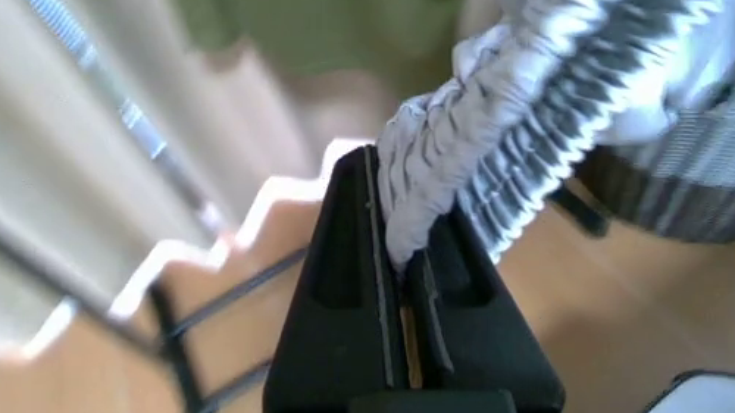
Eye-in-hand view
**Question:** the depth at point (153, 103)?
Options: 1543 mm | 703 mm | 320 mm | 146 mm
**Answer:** 703 mm

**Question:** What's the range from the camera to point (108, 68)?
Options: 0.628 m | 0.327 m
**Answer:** 0.628 m

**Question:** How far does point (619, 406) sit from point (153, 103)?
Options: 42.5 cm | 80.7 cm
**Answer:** 80.7 cm

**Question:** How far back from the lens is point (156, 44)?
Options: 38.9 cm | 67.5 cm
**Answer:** 67.5 cm

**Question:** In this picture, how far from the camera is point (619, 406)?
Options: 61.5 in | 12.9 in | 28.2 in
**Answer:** 28.2 in

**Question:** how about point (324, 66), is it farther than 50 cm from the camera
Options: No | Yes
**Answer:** Yes

